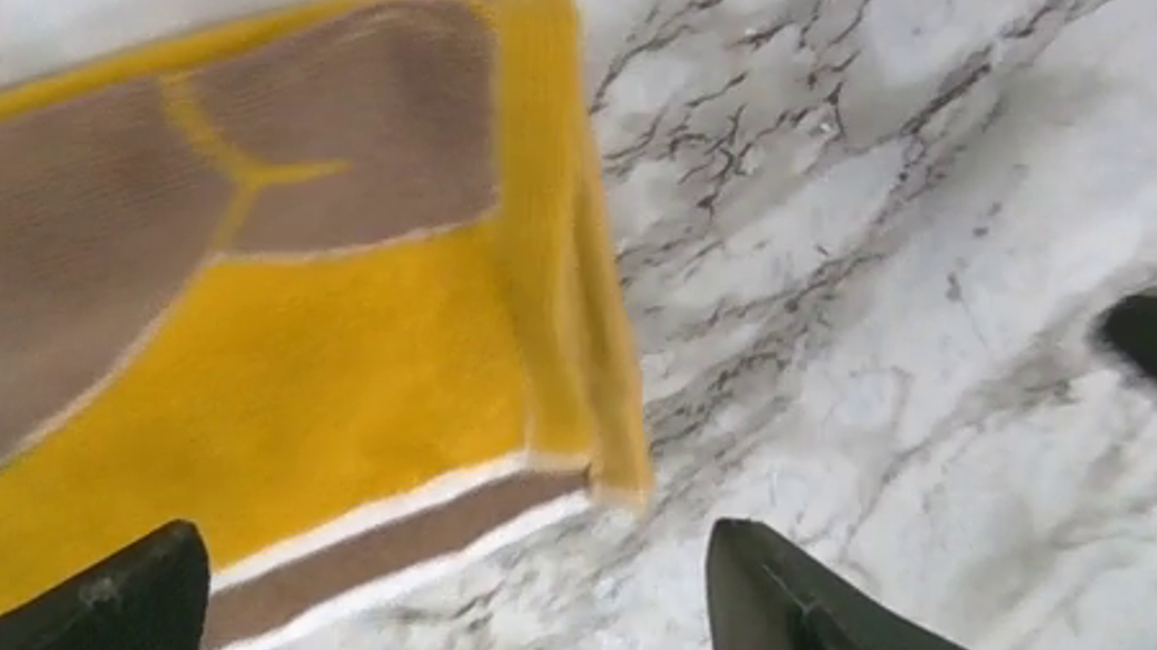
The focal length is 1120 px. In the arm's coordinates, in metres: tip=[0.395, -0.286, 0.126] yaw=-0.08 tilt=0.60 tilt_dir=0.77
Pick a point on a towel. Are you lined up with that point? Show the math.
Towel: at (206, 286)
Where the gripper would land if lowered vertically: (280, 322)
Error right in the image ≈ -0.014 m
Error up in the image ≈ 0.010 m
Image right, in the arm's axes = (cos(yaw), sin(yaw)) = (cos(-0.08), sin(-0.08)) = (0.997, -0.080)
Image up, in the arm's axes = (-sin(yaw), cos(yaw)) = (0.080, 0.997)
Move = error right × image right + error up × image up = -0.014 × (0.997, -0.080) + 0.010 × (0.080, 0.997) = (-0.013, 0.011) m
Goal = tip + move = (0.395, -0.286) + (-0.013, 0.011) = (0.382, -0.275) m
Length of the move = √((-0.013)² + 0.011²) = 0.017 m
Lined up (within 0.02 m)? 0.017 < 0.02, so yes
